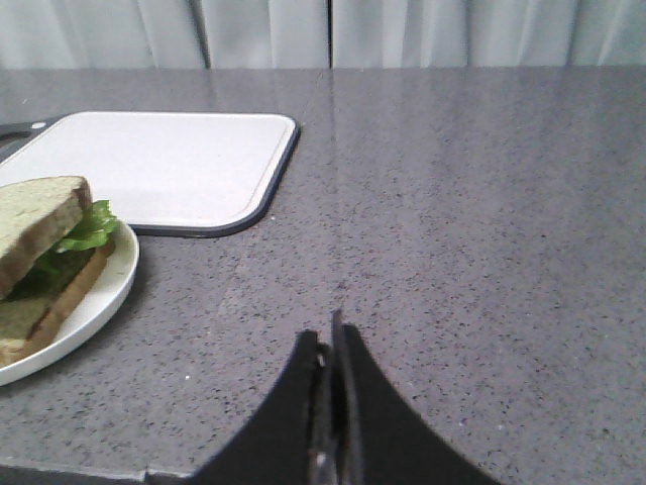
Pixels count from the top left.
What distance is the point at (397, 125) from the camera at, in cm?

about 57.9 cm

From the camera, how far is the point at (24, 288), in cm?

about 34.0 cm

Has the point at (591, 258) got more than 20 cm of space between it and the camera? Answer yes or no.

yes

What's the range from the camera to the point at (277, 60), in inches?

about 30.2 in

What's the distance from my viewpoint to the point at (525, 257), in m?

about 0.375 m

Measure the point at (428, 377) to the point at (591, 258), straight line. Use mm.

about 171 mm

